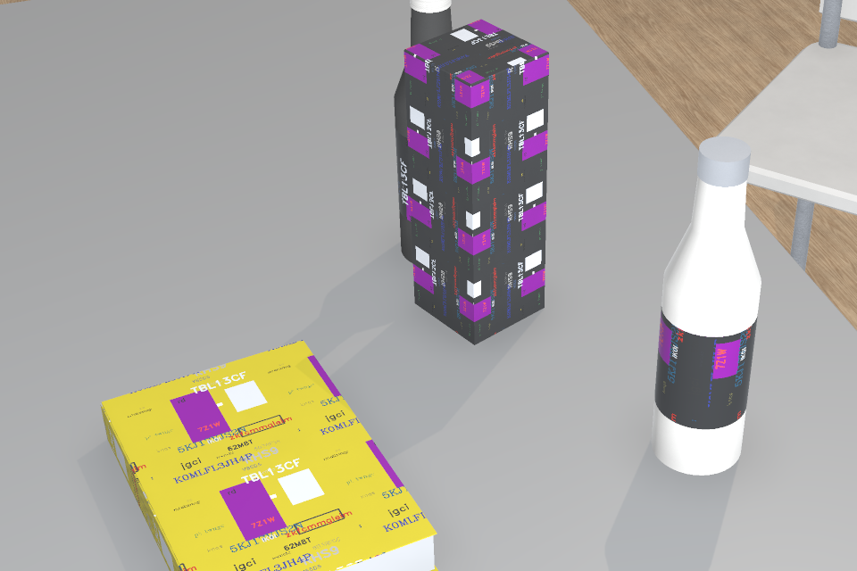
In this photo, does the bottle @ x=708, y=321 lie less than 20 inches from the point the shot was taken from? No.
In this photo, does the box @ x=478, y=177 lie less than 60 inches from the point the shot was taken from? Yes.
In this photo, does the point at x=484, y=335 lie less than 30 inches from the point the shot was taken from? No.
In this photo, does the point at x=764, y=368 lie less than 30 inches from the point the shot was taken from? No.
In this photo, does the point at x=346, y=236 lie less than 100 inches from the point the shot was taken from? Yes.
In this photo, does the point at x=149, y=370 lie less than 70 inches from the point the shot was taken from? Yes.
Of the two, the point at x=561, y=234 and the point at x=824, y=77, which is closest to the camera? point at x=561, y=234
